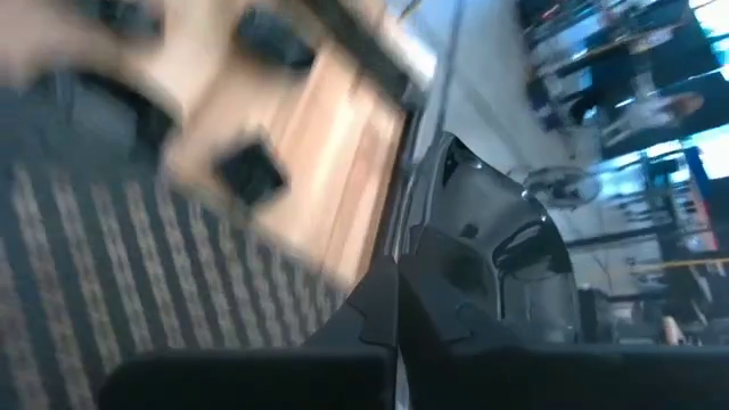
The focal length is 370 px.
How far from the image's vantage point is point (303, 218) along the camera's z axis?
38.6cm

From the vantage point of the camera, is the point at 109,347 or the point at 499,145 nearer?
the point at 109,347

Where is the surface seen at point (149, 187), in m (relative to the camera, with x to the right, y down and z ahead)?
(-0.165, -0.015, 0.287)

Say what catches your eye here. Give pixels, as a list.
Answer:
- small plate (500, 256)

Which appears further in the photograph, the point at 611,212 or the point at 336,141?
the point at 611,212

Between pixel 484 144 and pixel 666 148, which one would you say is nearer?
pixel 484 144

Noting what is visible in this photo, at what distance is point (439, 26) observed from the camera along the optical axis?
8.802 feet

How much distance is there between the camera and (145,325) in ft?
0.866

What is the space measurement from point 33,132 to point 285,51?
23.6cm

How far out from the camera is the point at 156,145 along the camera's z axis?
0.932ft

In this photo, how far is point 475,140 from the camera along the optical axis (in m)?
2.679

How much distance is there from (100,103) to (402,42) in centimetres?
47.4

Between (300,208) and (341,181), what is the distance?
0.238ft

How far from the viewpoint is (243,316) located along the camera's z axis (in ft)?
1.043

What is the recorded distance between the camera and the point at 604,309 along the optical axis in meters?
2.016

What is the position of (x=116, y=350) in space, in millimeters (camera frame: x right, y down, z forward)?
(-166, 97, 249)

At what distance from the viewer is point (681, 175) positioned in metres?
3.238

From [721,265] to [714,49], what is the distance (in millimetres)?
1970
